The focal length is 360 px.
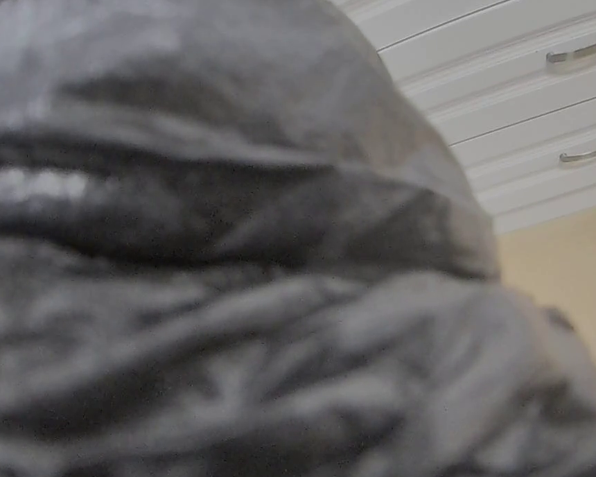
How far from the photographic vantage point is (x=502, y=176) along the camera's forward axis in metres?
0.537

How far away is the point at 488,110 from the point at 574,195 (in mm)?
268

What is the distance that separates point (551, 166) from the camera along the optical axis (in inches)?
19.67

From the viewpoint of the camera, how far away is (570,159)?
471mm

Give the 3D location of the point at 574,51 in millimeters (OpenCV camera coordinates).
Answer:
(354, -236, 343)

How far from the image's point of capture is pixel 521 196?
56.3 cm

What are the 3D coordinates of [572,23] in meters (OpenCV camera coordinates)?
(0.345, -0.268, 0.326)

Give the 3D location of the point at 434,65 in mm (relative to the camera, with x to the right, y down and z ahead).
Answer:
(178, -227, 419)

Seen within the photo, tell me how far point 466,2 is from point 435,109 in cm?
15.8

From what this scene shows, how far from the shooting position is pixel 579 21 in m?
0.321

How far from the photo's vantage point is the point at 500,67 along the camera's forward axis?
39.8 cm

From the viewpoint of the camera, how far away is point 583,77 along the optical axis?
375mm

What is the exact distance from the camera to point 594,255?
51.1 centimetres

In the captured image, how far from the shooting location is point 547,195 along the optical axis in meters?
0.548
